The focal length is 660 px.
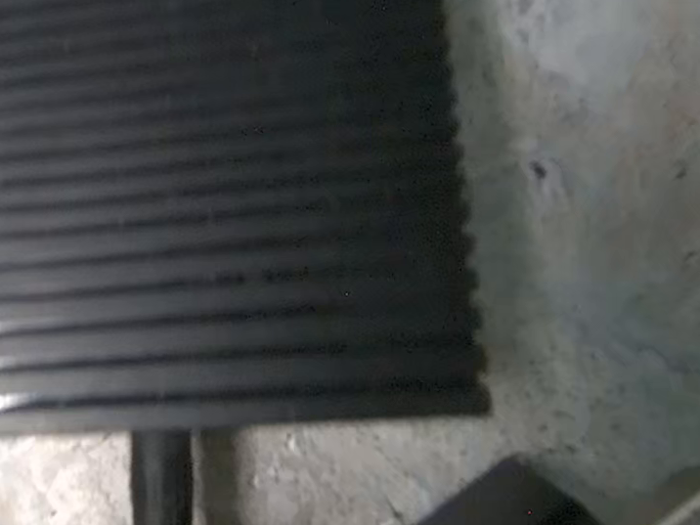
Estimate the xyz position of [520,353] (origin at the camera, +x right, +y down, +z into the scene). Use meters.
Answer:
(0.023, 0.012, 0.107)

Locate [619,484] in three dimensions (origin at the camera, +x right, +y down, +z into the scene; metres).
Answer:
(0.035, 0.029, 0.108)

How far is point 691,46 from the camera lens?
112 mm

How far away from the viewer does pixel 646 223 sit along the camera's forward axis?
0.362 ft

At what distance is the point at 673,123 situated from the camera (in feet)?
0.37

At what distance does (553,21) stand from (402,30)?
0.03 meters

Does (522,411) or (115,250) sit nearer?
(115,250)

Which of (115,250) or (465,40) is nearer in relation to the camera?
(115,250)

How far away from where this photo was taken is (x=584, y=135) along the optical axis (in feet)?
0.36

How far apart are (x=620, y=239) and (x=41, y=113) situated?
0.09 m

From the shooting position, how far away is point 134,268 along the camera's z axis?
8.4 centimetres

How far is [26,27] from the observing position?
8.5 cm

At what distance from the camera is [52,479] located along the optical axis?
97 mm

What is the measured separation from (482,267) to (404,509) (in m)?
0.04

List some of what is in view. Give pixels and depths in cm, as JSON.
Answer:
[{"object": "plug", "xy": [157, 502], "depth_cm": 8.8}]

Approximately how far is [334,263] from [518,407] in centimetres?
3.6

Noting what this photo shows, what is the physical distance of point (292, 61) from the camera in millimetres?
91
